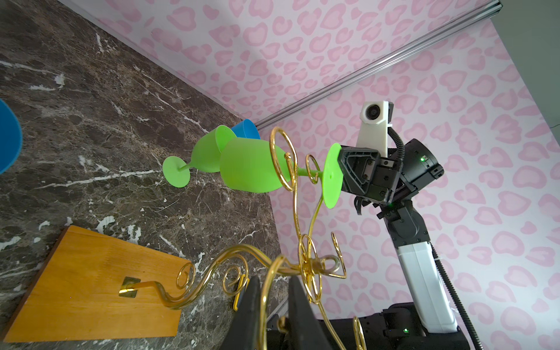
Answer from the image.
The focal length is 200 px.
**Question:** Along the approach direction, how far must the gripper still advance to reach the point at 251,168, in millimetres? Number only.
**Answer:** 181

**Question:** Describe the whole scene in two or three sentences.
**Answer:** A curly gold metal rack stands by a dark marble surface, with bright green goblet-shaped items on or beside it and a flat wooden piece nearby. A black and white robot arm reaches in from the right, and black gripper parts show at the bottom edge. The wall behind is covered in pink heart-patterned paper.

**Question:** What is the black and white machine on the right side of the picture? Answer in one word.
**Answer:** Robot

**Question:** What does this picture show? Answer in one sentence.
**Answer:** It shows a robot arm near a gold metal rack and green goblet-shaped items, with dark marble and pink heart wallpaper around them.

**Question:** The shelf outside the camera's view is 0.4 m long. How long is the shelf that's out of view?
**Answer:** The shelf is 0.4 m long.

